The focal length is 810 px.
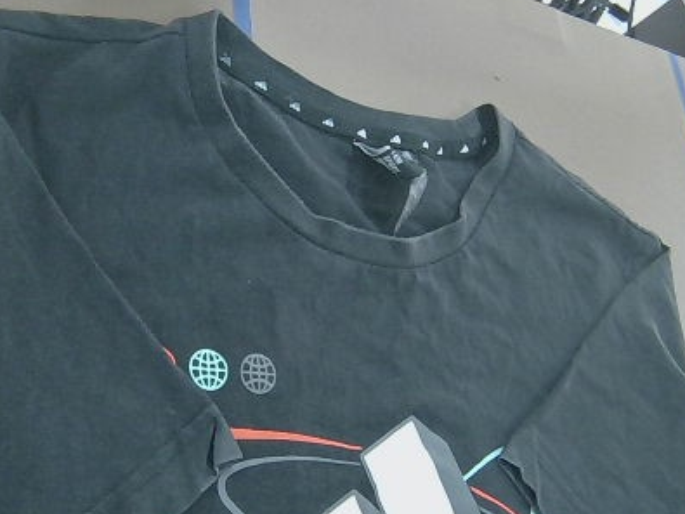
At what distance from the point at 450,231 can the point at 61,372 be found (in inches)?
8.83

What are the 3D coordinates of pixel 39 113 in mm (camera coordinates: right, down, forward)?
(-127, -60, 335)

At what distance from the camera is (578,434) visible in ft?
1.432

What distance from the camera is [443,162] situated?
1.539 ft

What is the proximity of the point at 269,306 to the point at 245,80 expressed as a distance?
0.396 feet

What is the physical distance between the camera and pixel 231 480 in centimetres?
31.9

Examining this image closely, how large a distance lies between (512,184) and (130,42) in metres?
0.235

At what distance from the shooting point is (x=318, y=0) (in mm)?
462

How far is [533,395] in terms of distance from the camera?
1.421 feet

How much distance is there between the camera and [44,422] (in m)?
0.284

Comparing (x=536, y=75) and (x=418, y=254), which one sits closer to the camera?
(x=418, y=254)

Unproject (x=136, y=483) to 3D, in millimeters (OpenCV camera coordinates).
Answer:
(-77, 85, 294)

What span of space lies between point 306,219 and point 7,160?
137 millimetres

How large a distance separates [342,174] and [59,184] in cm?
15.0

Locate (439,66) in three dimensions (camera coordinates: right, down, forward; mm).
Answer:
(58, -115, 503)

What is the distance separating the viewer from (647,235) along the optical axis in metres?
0.545

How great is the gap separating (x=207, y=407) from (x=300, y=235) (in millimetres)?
100

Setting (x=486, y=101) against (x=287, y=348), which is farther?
(x=486, y=101)

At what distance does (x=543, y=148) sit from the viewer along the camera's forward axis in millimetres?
535

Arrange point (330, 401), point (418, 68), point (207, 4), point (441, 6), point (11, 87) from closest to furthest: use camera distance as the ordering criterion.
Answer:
point (11, 87) → point (330, 401) → point (207, 4) → point (418, 68) → point (441, 6)

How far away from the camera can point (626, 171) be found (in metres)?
0.582

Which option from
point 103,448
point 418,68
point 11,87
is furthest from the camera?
point 418,68
